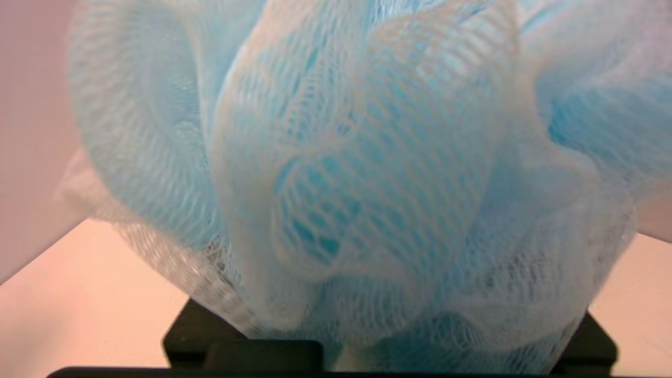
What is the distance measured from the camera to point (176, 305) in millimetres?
309

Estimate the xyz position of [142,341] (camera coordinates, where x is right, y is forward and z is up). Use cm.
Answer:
(-17.1, 29.4, -13.1)

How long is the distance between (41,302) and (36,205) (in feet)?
0.414

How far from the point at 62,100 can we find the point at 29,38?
0.221 feet

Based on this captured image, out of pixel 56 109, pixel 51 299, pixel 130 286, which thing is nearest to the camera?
pixel 130 286

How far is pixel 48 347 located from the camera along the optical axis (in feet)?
1.068

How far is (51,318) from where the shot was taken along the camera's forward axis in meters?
0.351

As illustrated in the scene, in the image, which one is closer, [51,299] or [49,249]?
[51,299]

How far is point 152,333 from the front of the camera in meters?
0.297

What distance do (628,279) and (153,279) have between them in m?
0.392

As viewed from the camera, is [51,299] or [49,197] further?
[49,197]

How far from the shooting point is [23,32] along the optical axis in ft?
1.186

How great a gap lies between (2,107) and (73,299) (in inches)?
8.84

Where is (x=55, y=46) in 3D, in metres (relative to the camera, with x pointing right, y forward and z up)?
(-0.321, 0.383, 0.164)

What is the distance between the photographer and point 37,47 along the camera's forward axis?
37.3 centimetres

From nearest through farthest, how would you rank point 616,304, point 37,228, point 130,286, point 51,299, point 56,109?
point 616,304 < point 130,286 < point 51,299 < point 56,109 < point 37,228

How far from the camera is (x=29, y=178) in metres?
0.409

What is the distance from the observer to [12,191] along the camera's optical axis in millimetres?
403

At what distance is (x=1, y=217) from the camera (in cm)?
40.4

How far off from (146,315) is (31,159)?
259 millimetres

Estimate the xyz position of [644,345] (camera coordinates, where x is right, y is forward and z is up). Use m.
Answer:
(0.168, 0.186, -0.085)

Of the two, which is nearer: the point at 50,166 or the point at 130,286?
the point at 130,286

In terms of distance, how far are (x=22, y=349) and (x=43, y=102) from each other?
26.9 centimetres
